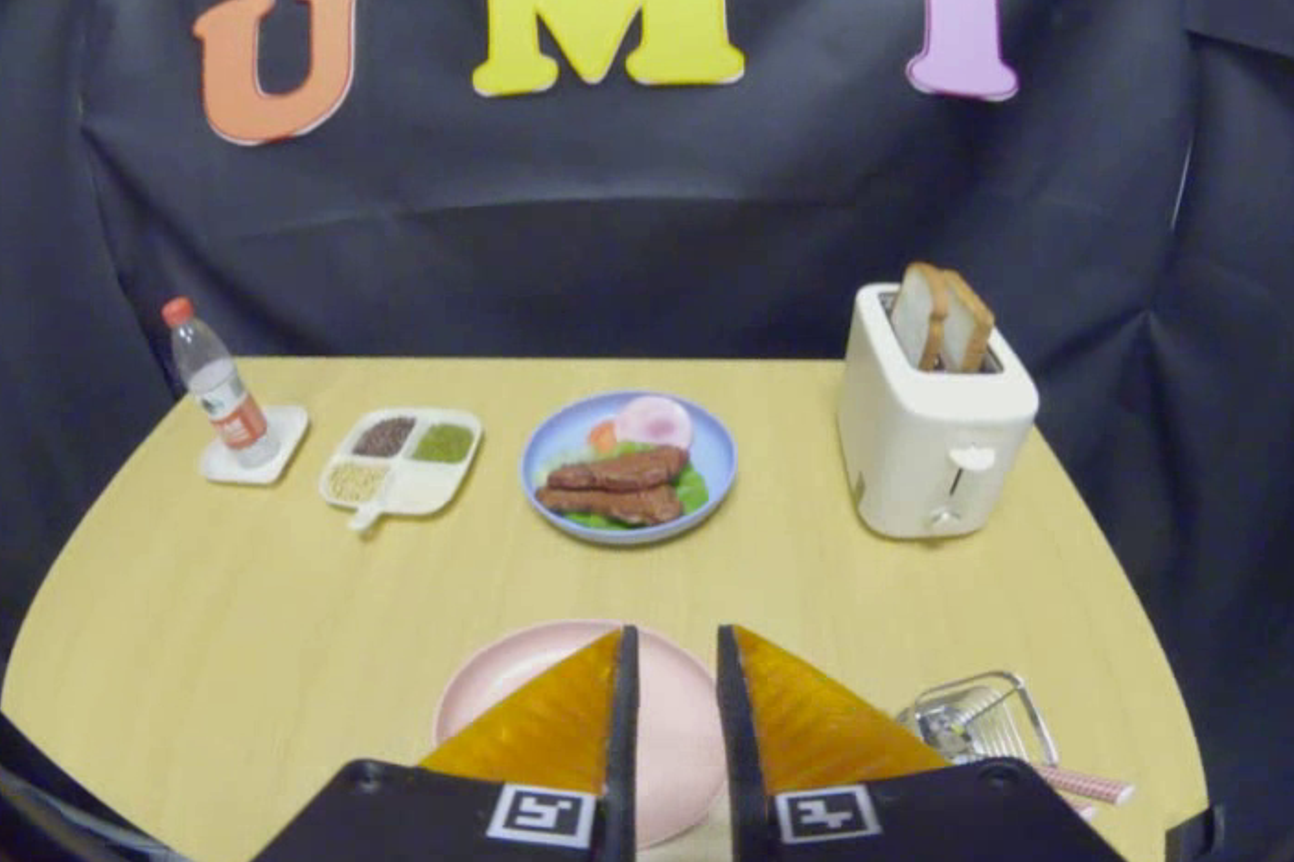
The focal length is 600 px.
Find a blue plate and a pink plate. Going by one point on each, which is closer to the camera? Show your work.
Blue plate: at (560, 439), depth: about 56.9 cm
Pink plate: at (683, 767), depth: about 29.9 cm
Depths: 29.9 < 56.9
Answer: pink plate
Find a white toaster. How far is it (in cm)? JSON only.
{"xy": [937, 426], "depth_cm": 40.2}
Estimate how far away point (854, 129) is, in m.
0.655
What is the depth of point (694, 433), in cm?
58.6
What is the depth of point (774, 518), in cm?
50.8
